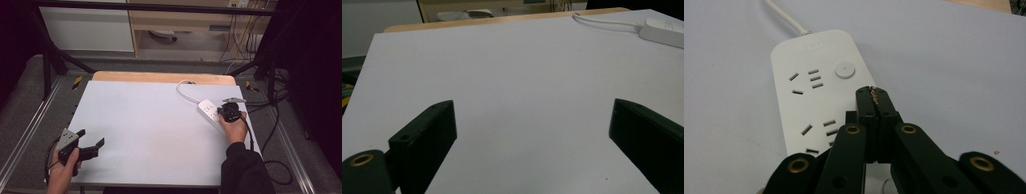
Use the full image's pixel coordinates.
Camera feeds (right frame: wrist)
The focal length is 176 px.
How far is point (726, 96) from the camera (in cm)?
15.2
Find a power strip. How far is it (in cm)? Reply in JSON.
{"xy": [813, 93], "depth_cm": 12.0}
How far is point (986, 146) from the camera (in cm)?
13.4
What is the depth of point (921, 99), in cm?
15.3
